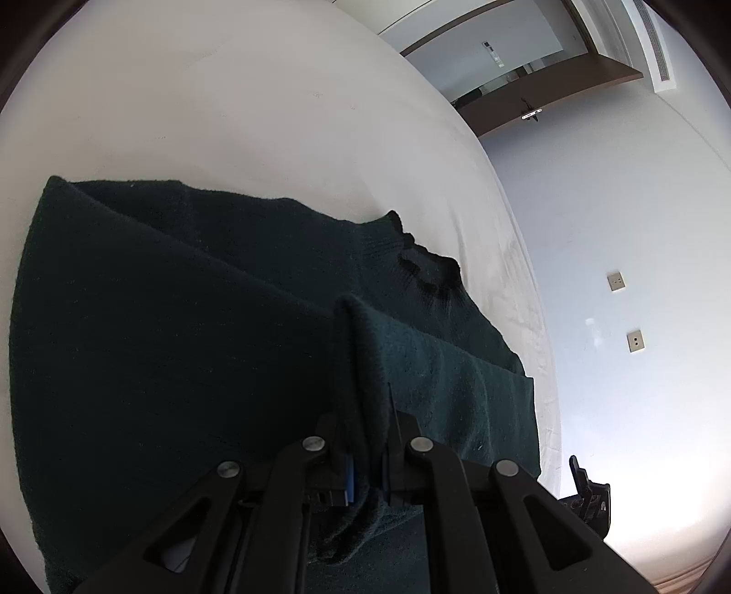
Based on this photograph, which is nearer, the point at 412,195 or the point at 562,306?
the point at 412,195

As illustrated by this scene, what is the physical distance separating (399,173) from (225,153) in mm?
200

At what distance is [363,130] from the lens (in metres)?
0.254

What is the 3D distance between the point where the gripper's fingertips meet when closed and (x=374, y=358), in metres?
0.034

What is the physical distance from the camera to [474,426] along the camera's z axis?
169mm

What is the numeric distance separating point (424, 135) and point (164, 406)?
52.1cm

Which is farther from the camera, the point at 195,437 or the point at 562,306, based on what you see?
the point at 562,306

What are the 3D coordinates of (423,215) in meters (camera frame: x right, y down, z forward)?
(0.062, -0.106, 0.283)

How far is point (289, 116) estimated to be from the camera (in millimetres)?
176

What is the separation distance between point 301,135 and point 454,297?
19.7 cm

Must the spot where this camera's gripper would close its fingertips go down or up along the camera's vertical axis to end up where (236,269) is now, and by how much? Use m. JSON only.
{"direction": "up", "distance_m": 0.053}

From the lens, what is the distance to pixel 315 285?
0.142 metres

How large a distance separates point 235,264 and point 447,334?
18.1cm

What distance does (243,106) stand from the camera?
0.144m

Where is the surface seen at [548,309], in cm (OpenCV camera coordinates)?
(95.5, -2.6, 124.3)

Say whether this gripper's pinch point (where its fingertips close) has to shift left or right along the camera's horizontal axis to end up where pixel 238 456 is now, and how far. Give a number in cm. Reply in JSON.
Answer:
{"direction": "left", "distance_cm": 4.8}

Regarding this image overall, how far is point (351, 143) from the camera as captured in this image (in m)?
0.227

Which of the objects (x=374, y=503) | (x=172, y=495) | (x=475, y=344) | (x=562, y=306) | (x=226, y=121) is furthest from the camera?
(x=562, y=306)

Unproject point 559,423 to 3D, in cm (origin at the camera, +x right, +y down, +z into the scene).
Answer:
(46.0, 25.8, 51.1)

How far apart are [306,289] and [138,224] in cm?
8.6

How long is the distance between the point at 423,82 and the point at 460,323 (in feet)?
3.179

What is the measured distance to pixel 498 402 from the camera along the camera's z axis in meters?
0.244

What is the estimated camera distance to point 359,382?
0.097 m

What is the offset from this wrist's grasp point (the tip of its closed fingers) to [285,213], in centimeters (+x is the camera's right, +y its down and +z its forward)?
(-4.2, -8.8, 0.7)

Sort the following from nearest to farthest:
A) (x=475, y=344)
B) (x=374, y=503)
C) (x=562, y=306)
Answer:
1. (x=374, y=503)
2. (x=475, y=344)
3. (x=562, y=306)

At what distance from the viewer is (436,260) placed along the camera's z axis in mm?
255

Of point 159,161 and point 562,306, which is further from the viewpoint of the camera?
point 562,306
